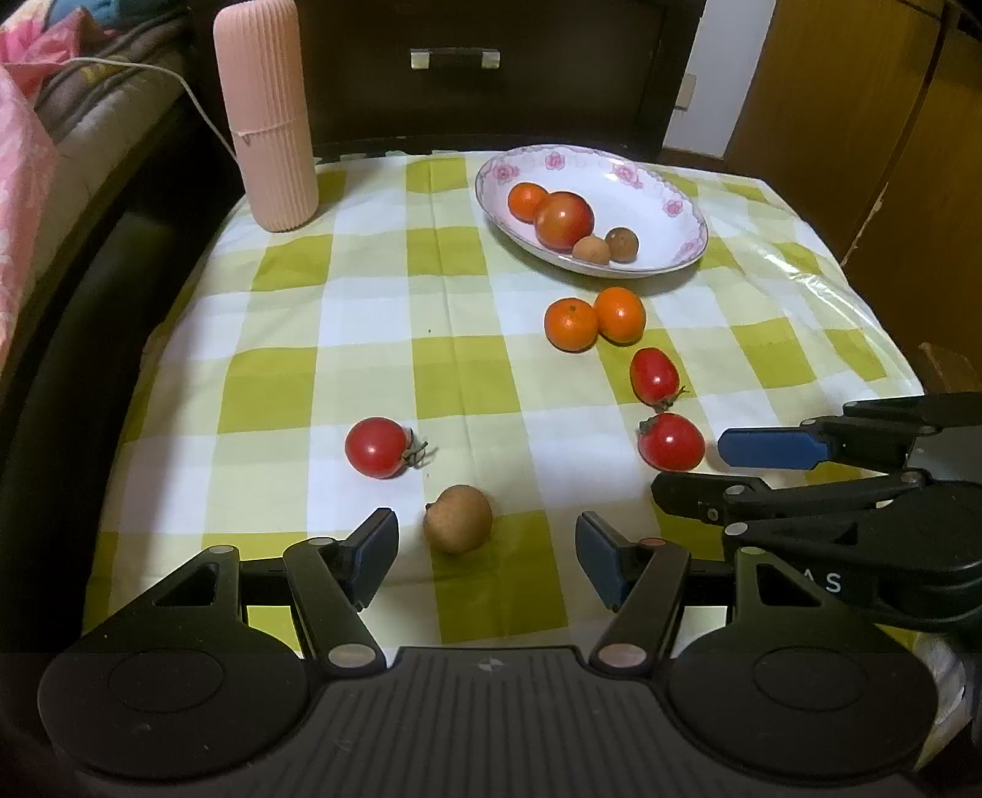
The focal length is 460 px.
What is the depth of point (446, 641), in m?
0.18
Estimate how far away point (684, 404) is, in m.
0.26
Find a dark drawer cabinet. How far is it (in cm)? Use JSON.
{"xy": [454, 59], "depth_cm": 35.7}
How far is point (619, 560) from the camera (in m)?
0.11
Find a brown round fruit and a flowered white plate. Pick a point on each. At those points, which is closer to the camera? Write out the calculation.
Brown round fruit: at (459, 517), depth ≈ 18.8 cm
Flowered white plate: at (675, 205), depth ≈ 34.2 cm
Compare the depths: 18.8 < 34.2
Closer: brown round fruit
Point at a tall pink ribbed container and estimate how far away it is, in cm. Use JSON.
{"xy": [266, 116], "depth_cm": 23.3}
